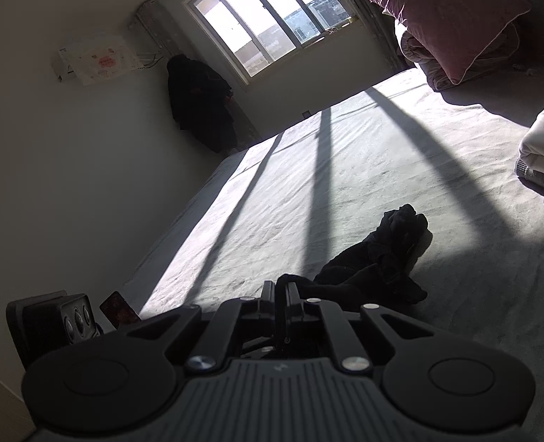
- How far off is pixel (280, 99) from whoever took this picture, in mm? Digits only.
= 2541
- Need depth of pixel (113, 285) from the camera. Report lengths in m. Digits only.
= 1.504
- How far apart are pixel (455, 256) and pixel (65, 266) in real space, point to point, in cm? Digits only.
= 182.9
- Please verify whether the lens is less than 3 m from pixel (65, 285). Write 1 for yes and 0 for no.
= 1
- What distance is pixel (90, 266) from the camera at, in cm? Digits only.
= 140.3
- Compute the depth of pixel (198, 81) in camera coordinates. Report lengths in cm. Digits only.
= 229.6
